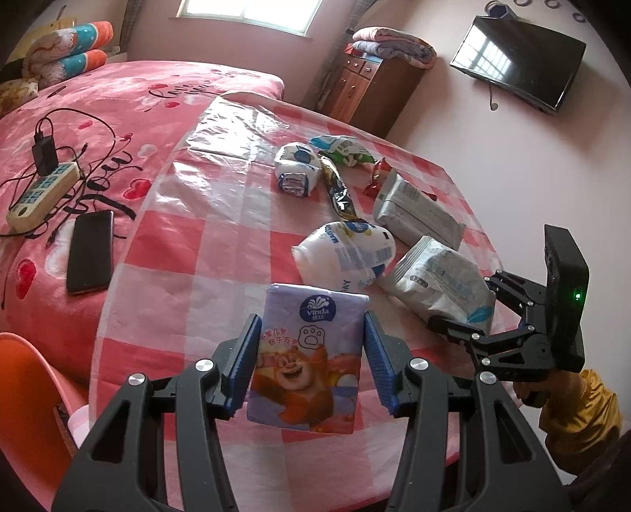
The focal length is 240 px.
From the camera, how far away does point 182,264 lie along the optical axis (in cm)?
15.6

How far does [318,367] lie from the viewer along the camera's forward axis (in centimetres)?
10.3

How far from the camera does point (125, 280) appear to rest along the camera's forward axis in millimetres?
129

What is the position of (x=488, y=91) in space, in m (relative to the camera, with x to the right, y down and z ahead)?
(0.837, -0.784, 0.707)

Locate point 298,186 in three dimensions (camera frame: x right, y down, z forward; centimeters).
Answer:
(-1.4, -7.3, 24.5)

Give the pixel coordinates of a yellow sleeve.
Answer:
(580, 418)

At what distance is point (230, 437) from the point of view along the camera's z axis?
0.10 metres

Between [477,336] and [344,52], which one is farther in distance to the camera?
[344,52]

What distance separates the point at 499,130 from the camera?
0.70 meters

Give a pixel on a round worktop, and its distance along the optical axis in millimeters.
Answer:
(205, 221), 187 millimeters

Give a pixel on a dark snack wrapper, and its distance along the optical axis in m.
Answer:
(339, 189), 0.248 m

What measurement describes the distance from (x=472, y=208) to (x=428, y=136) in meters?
0.57

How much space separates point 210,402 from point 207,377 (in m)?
0.01

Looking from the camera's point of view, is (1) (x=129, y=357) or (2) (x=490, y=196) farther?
(2) (x=490, y=196)

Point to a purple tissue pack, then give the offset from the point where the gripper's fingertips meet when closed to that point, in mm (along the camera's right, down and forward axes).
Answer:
[310,355], offset (-1, 10, -26)

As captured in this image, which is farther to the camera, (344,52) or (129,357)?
(344,52)

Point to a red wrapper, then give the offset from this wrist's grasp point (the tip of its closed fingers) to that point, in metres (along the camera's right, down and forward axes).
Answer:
(379, 175), offset (0.096, -0.150, 0.191)

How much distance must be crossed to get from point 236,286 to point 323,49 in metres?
2.68

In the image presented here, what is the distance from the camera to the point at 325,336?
4.26 inches

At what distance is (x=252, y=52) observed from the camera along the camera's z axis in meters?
1.74

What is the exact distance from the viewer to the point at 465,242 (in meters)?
0.37

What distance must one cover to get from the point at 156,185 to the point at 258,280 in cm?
13.9

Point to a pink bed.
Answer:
[118, 118]
